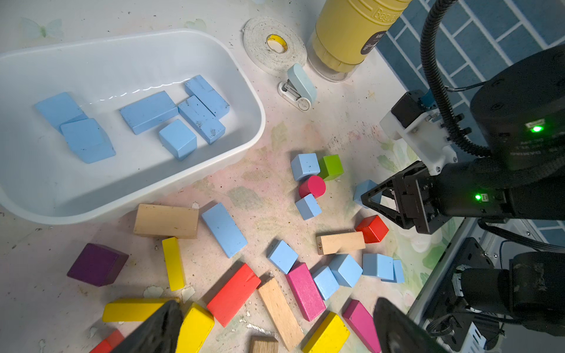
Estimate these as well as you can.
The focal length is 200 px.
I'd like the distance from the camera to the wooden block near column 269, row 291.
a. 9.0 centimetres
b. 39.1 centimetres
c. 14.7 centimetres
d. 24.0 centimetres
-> d. 24.0 centimetres
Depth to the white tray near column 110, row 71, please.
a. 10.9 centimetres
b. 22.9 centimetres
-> b. 22.9 centimetres
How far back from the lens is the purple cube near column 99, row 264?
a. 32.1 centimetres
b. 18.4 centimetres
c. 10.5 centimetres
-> b. 18.4 centimetres
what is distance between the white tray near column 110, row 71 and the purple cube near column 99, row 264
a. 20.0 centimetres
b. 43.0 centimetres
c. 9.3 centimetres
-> a. 20.0 centimetres
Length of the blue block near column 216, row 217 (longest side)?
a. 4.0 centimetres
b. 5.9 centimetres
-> b. 5.9 centimetres
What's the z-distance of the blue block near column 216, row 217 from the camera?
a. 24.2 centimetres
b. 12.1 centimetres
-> a. 24.2 centimetres
